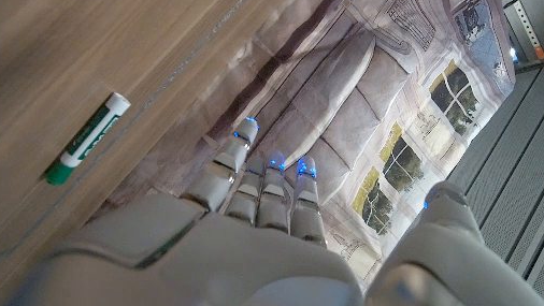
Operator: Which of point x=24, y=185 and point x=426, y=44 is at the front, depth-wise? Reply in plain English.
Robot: The nearer one is point x=24, y=185.
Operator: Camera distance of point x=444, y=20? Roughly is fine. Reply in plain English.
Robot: About 87 cm from the camera.
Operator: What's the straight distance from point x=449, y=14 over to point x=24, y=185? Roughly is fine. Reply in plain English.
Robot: Estimated: 122 cm.
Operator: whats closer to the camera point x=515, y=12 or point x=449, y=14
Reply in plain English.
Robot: Looks like point x=449, y=14.
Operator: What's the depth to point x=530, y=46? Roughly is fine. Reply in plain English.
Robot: 173 cm from the camera.
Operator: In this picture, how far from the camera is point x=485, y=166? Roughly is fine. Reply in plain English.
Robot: That's 153 cm.
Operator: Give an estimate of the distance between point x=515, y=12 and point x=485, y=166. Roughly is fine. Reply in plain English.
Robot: They're about 116 cm apart.
